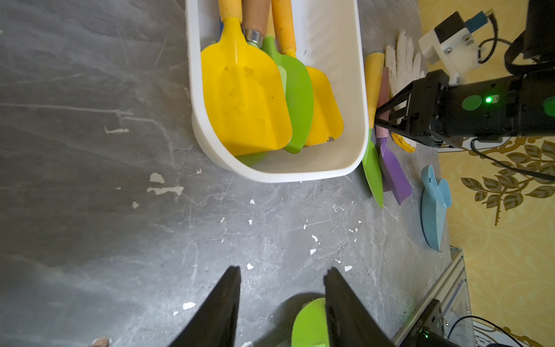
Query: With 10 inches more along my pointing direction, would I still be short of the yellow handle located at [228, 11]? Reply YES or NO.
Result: NO
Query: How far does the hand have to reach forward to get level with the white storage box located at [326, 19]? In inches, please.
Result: About 8.2 inches.
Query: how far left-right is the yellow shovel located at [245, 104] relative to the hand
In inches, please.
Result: Looks like 1.1 inches to the left.
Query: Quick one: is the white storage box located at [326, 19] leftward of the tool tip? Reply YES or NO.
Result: NO
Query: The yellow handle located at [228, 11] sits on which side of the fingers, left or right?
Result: The answer is left.
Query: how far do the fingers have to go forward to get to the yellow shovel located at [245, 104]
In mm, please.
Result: Close to 106 millimeters.
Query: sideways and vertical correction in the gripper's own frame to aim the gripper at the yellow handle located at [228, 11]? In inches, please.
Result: You'd move 1.5 inches to the left and 4.8 inches up.
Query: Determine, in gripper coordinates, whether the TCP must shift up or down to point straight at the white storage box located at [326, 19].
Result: It's up.
